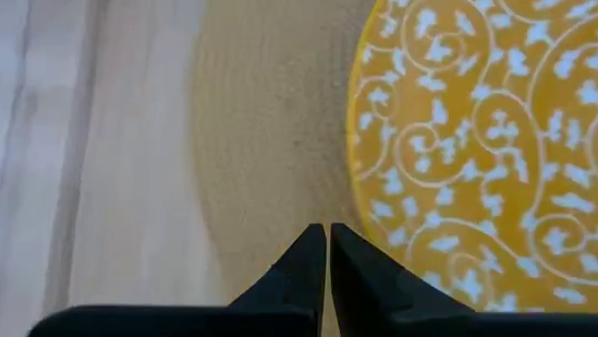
Operator: Which of pixel 366,51 and pixel 415,280 is the camera farther from?
Robot: Pixel 366,51
Operator: Does pixel 28,127 appear closer to the camera than pixel 534,137 in this picture?
Robot: Nope
Operator: What depth would a depth sensor at the camera report for pixel 302,163? (Unit: cm) Roughly is fine.
Robot: Around 15 cm
